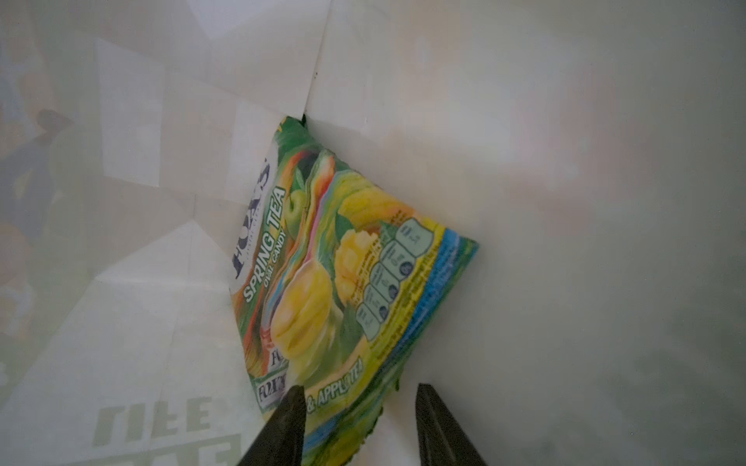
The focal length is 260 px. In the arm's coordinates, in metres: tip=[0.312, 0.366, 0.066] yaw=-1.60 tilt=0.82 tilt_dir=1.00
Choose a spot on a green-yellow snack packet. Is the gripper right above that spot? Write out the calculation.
Green-yellow snack packet: at (335, 262)
Going straight down, the gripper lands at: (356, 401)
Offset right in the image ≈ -0.014 m
Offset up in the image ≈ 0.045 m
Image right, in the arm's axes = (cos(yaw), sin(yaw)) = (cos(-1.60), sin(-1.60)) = (-0.029, -1.000)
Image up, in the arm's axes = (-sin(yaw), cos(yaw)) = (1.000, -0.029)
Move = offset right · image right + offset up · image up = -0.014 · (-0.029, -1.000) + 0.045 · (1.000, -0.029) = (0.045, 0.013) m
Goal = tip + move = (0.312, 0.366) + (0.045, 0.013) = (0.357, 0.379) m
Length of the move = √(0.045² + 0.013²) = 0.047 m
Lined up (within 0.02 m)? 0.047 ≥ 0.02, so no
